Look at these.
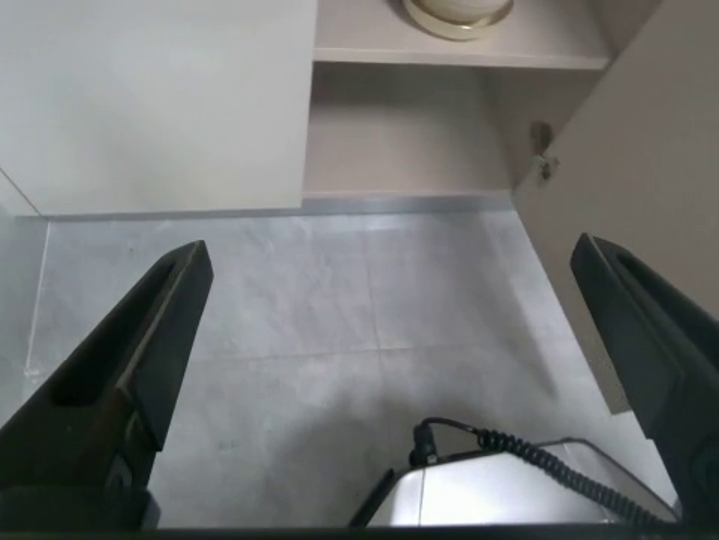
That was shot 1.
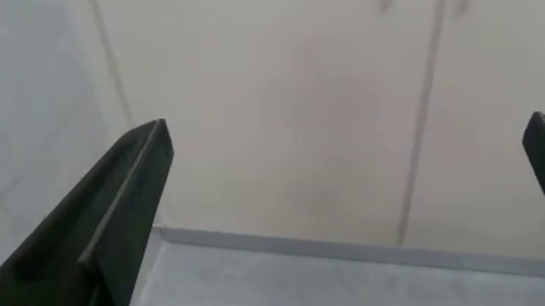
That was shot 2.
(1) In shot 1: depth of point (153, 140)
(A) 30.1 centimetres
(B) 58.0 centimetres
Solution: (B)
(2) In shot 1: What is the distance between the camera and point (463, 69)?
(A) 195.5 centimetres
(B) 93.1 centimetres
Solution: (B)
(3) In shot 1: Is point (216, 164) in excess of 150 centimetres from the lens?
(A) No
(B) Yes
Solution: (A)
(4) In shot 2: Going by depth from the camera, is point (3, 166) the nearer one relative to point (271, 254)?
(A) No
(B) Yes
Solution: (B)
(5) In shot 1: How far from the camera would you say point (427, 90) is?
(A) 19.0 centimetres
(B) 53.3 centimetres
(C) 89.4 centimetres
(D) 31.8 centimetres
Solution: (C)
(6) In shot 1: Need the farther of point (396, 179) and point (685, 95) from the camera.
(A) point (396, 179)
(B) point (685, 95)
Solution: (A)
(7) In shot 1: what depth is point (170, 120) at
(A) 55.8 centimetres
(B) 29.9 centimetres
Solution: (A)
